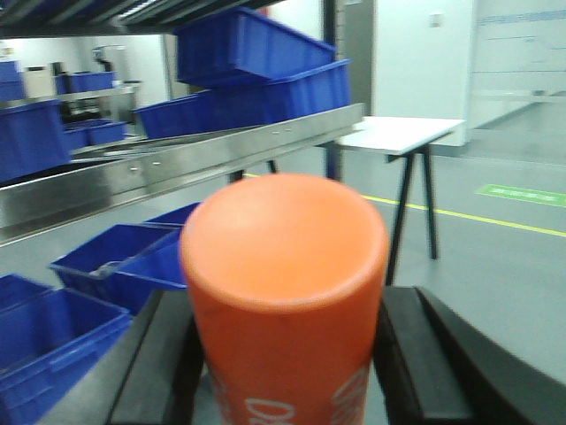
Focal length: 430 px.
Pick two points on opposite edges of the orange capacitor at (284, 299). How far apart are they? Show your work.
True span ≈ 3.7 cm
Opposite edges: (190, 299), (381, 299)
Span in pixels = 381 - 190 = 191 px
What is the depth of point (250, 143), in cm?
102.5
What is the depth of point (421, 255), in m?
2.745
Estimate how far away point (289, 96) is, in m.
1.160
